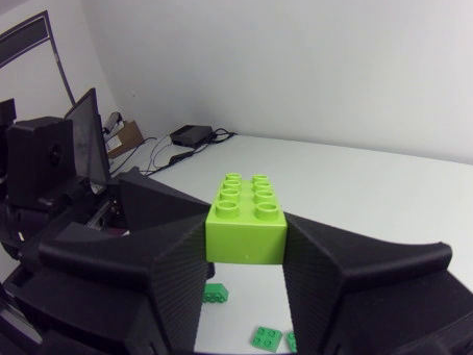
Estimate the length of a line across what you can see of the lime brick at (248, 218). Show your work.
Actual size ≈ 3.0 cm
Opposite edges: (207, 217), (286, 220)
Size in the image = √((286 - 207)² + (220 - 217)²) = 79 px
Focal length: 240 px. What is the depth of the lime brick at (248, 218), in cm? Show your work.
Depth = focal length × actual size / size in the image = 240 × 3.0 / 79 = 9.1 cm
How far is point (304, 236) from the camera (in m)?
0.066
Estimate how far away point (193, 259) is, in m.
0.067
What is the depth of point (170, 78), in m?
1.198
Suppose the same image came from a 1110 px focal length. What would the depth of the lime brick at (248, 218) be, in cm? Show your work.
Depth = focal length × actual size / size in the image = 1110 × 3.0 / 79 = 42.2 cm
